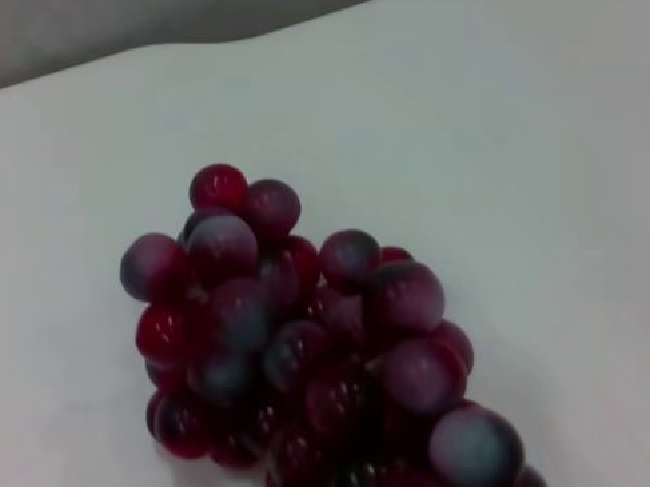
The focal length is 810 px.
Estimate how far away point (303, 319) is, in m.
0.204
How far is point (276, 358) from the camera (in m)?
0.189
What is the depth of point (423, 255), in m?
0.267
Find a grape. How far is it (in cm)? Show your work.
Location: (303, 362)
Opposite edges: (275, 389), (316, 323)
Apparent size = √((316 − 275)² + (389 − 323)²) = 78 px
True size ≈ 1.8 cm
Distance = focal length × true size / apparent size = 810 × 1.8 / 78 = 18.7 cm
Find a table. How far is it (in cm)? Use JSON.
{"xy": [23, 276], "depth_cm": 28.9}
